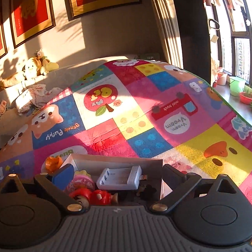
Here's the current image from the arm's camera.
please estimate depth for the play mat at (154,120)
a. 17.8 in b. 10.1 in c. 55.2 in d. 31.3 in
a
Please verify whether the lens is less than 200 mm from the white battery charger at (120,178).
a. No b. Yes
a
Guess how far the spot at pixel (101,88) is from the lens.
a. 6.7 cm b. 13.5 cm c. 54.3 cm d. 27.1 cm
c
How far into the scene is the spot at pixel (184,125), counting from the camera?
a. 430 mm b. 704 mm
a
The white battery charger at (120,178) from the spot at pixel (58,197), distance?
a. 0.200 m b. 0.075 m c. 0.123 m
a
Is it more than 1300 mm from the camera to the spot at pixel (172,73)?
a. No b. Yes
a
